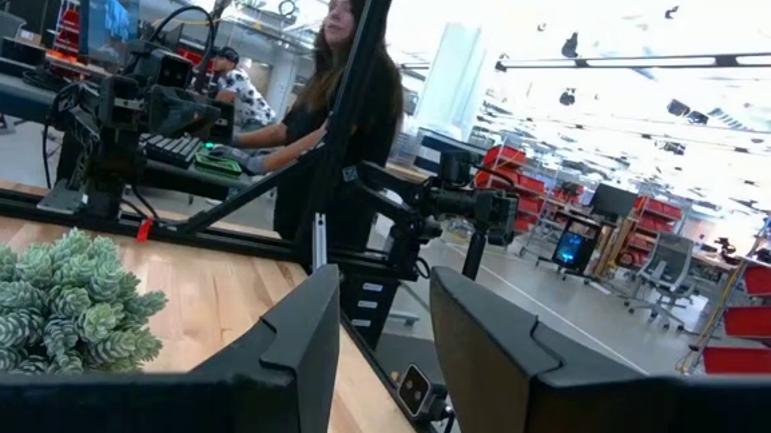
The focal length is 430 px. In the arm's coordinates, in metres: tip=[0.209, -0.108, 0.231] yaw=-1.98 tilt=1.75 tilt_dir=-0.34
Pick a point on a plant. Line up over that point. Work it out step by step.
Plant: at (42, 312)
Spot straight below the gripper: below the image
Offset right in the image ≈ -0.170 m
Offset up in the image ≈ 0.150 m
Image right, in the arm's axes = (cos(yaw), sin(yaw)) = (cos(-1.98), sin(-1.98)) = (-0.398, -0.917)
Image up, in the arm's axes = (-sin(yaw), cos(yaw)) = (0.917, -0.398)
Move = offset right * image right + offset up * image up = -0.170 * (-0.398, -0.917) + 0.150 * (0.917, -0.398) = (0.205, 0.096) m
Target = tip + move = (0.209, -0.108) + (0.205, 0.096) = (0.414, -0.012) m
Distance to move = sqrt(0.205^2 + 0.096^2) = 0.226 m
Lined up before the move (within 0.02 m)? 0.226 >= 0.02, so no
